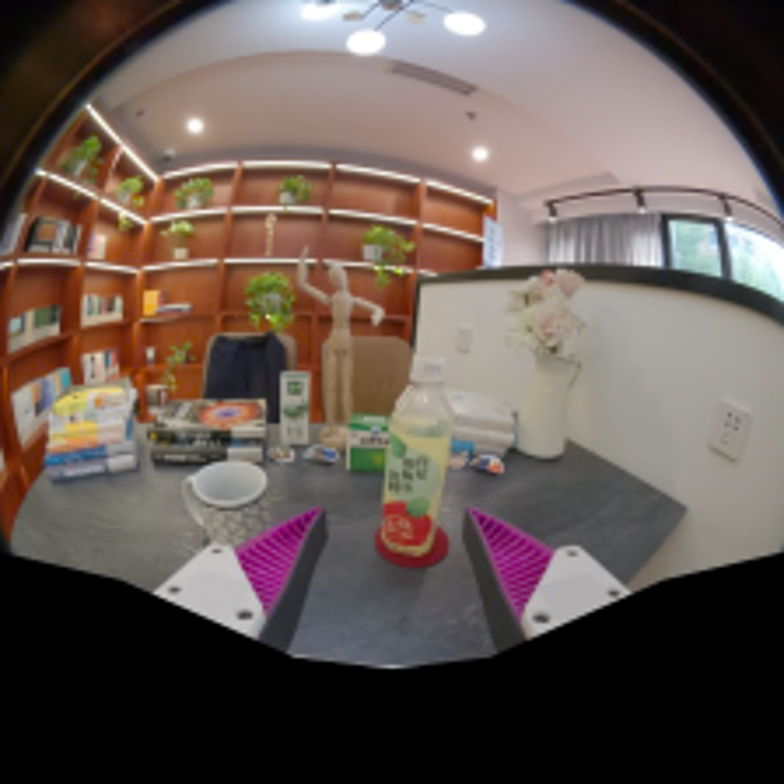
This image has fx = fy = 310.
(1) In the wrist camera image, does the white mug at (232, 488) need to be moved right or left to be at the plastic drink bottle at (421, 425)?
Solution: Right.
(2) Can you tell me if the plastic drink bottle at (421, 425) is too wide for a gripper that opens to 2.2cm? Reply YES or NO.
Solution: YES.
